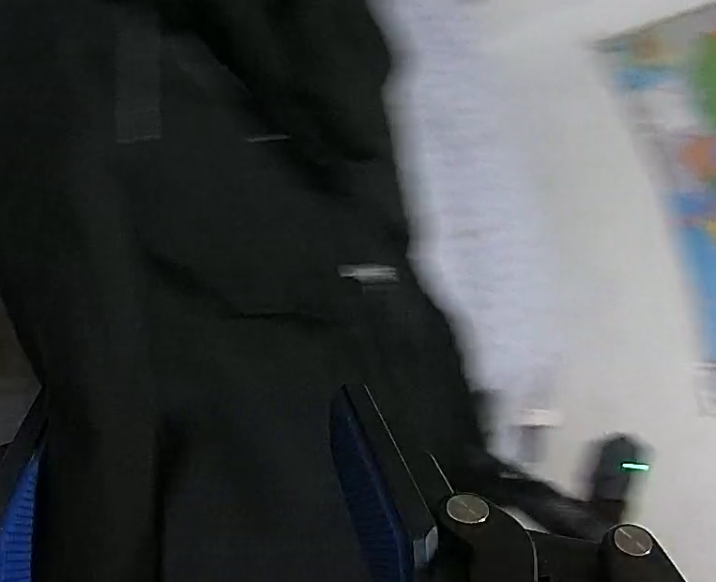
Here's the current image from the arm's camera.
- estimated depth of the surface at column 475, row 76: 108.5 centimetres.
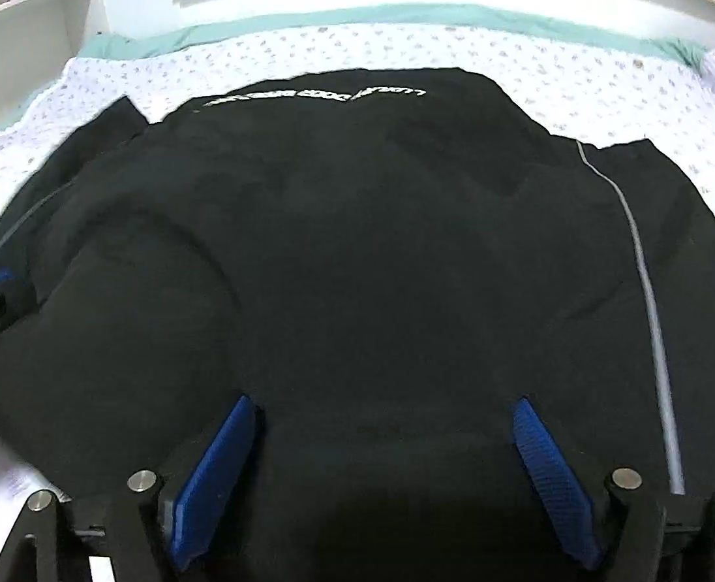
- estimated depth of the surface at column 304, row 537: 8.7 centimetres.
